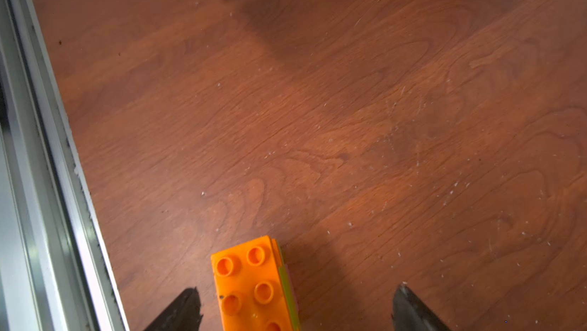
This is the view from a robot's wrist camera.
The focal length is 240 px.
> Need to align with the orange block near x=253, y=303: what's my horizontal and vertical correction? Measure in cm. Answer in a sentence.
To center the orange block near x=253, y=303 on the tool axis, the gripper moves 2.1 centimeters left and 1.6 centimeters down.
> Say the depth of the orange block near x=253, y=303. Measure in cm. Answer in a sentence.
The distance from the camera to the orange block near x=253, y=303 is 11.2 centimeters.
